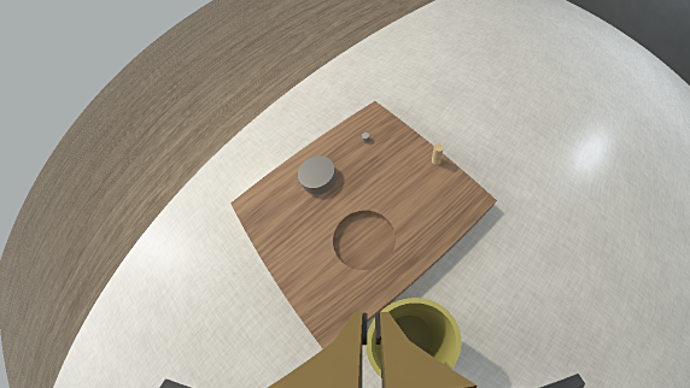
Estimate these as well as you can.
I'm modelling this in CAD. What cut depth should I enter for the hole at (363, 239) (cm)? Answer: 0.7cm
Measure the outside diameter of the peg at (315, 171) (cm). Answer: 3.5cm
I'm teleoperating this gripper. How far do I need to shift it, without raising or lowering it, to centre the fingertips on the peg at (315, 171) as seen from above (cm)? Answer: 13.9cm
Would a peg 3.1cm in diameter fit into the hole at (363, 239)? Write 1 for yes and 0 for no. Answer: 1
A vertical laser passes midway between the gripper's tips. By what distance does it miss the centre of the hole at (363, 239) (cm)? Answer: 6.7cm
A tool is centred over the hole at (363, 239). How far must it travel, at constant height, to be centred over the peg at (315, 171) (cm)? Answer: 7.5cm
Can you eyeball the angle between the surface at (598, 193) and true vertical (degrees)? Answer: 90 deg
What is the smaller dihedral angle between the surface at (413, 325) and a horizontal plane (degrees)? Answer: 0 deg
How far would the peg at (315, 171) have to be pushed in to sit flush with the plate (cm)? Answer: 1.2cm
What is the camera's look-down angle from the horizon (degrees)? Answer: 60 deg
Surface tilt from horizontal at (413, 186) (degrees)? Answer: 0 deg
